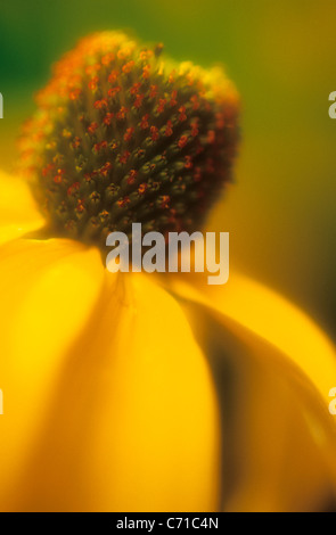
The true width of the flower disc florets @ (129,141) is 20 millimeters.
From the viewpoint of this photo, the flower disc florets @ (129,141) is 71 millimeters away.
